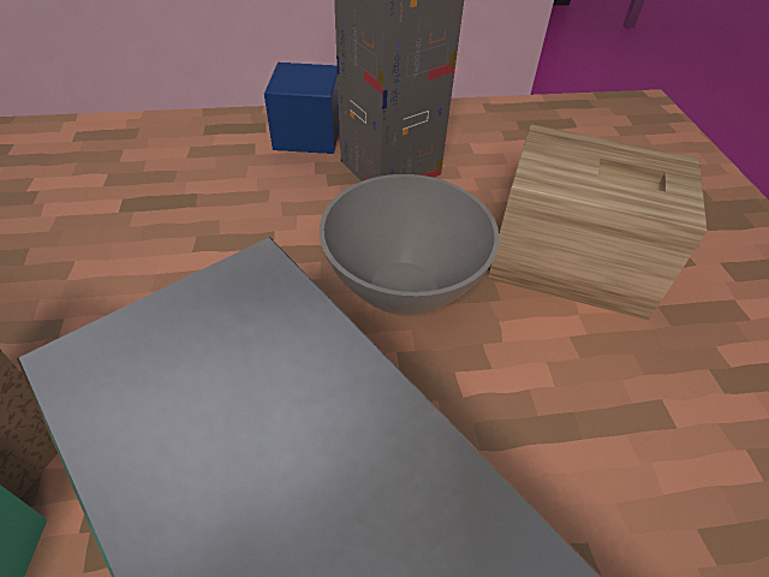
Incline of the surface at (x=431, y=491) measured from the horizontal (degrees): 0°
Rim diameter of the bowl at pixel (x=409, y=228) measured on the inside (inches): 3 inches
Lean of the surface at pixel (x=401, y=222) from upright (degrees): 31°
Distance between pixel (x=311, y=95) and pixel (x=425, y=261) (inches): 6 inches
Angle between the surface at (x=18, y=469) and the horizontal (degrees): 90°
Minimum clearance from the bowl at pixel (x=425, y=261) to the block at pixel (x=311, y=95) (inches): 4 inches
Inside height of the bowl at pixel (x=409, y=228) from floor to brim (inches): 2 inches
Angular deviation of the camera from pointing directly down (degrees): 42°
